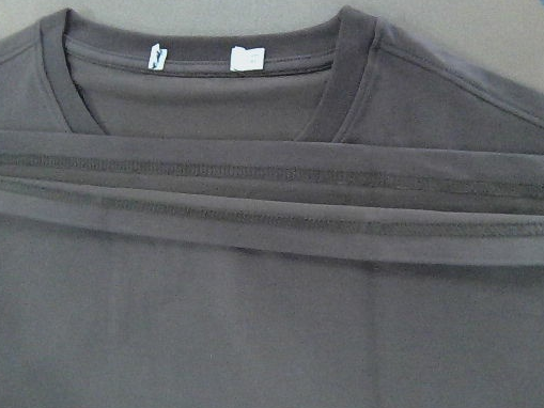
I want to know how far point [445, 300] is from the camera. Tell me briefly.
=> About 262 mm from the camera.
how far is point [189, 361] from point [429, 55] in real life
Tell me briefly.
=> It comes to 219 mm.
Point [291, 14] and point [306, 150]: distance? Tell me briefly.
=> Approximately 76 mm.
